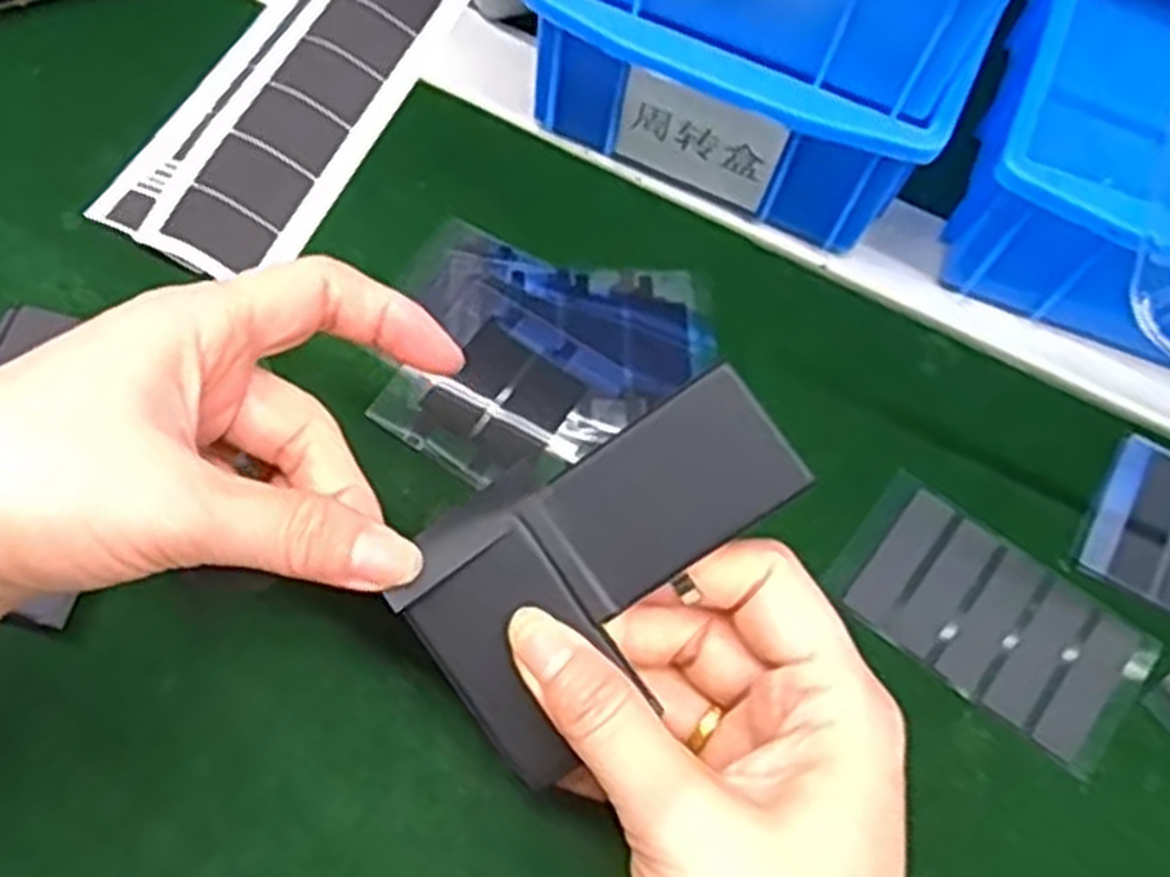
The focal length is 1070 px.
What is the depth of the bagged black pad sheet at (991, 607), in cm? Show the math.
Opposite edges: (857, 532), (1123, 715)
True span ≈ 9.4 cm
Apparent span = √((1123 − 857)² + (715 − 532)²) = 323 px
Distance = focal length × true span ÷ apparent span = 1070 × 9.4 ÷ 323 = 31.1 cm
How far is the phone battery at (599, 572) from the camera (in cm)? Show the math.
Opposite edges: (454, 689), (787, 441)
True span ≈ 9.4 cm
Apparent span = √((787 − 454)² + (689 − 441)²) = 415 px
Distance = focal length × true span ÷ apparent span = 1070 × 9.4 ÷ 415 = 24.2 cm
